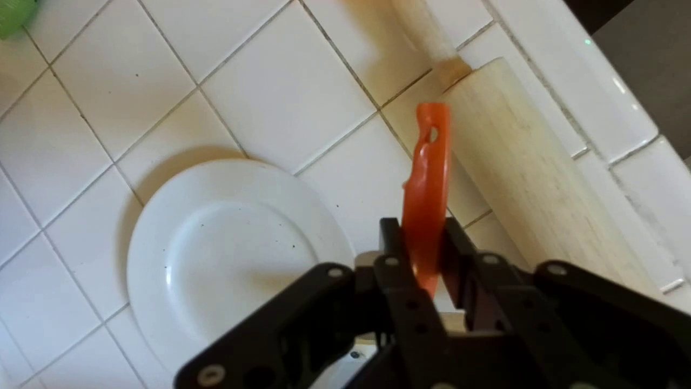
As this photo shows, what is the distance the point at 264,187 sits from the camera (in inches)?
12.43

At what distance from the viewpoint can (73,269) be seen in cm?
39.4

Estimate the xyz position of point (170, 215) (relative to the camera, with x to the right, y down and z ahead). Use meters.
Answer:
(-0.150, 0.018, 0.341)

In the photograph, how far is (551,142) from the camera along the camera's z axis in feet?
0.767

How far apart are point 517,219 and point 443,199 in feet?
0.354

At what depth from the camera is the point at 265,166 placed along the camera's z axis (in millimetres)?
311

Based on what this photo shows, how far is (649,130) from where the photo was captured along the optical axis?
26.6cm

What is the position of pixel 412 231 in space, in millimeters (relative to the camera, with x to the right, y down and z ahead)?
(27, 15, 160)

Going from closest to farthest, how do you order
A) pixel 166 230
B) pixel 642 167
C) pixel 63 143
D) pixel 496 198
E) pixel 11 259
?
pixel 496 198 < pixel 642 167 < pixel 166 230 < pixel 63 143 < pixel 11 259

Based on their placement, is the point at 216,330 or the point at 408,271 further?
the point at 216,330

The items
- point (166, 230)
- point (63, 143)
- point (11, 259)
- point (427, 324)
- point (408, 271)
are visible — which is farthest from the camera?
point (11, 259)

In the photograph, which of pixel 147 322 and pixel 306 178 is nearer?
pixel 306 178

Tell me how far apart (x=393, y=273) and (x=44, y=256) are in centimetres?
42.7

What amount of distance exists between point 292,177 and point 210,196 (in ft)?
0.254

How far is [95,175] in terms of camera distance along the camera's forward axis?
1.240 feet

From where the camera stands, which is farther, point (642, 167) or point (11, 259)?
point (11, 259)

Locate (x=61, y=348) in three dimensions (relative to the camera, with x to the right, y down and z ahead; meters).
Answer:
(-0.291, 0.157, 0.407)

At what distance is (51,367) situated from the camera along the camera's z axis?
1.356 feet

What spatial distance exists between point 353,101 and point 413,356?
0.839ft

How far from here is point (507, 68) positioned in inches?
9.46

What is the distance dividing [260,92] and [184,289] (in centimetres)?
18.5

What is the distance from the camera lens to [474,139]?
241 millimetres

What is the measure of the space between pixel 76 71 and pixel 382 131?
29.3 centimetres
